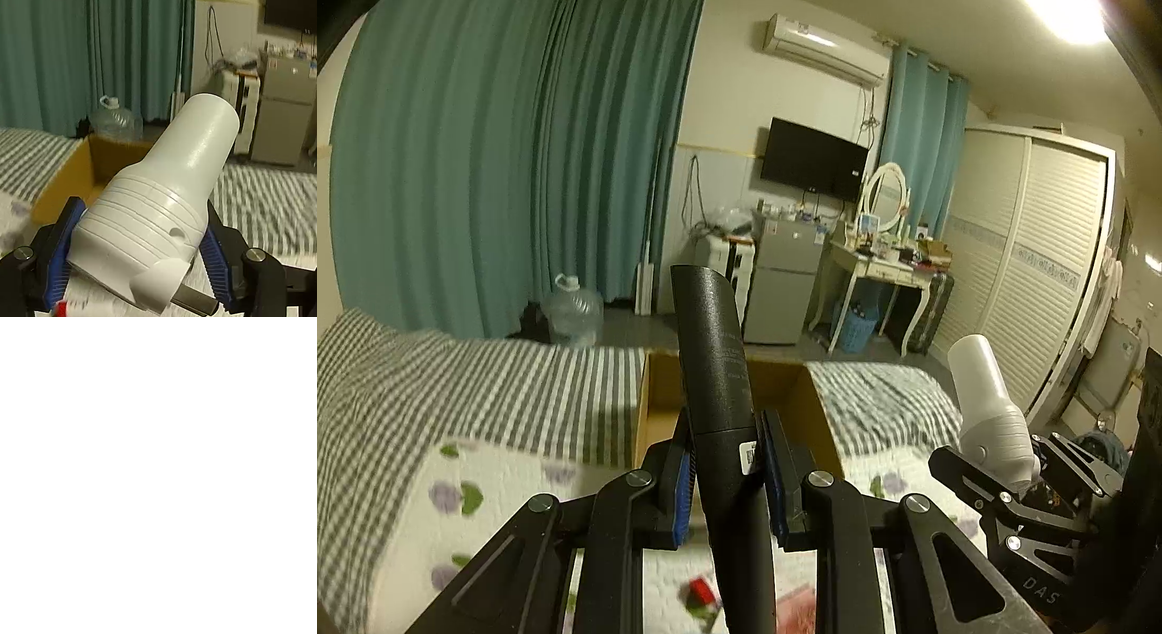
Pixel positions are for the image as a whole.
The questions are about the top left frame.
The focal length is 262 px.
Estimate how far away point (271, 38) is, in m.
1.779
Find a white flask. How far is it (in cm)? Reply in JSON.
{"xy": [170, 190], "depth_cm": 9.1}
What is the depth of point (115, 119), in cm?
172.2
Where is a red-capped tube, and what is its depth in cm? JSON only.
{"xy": [85, 311], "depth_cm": 28.8}
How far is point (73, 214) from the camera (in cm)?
9.6
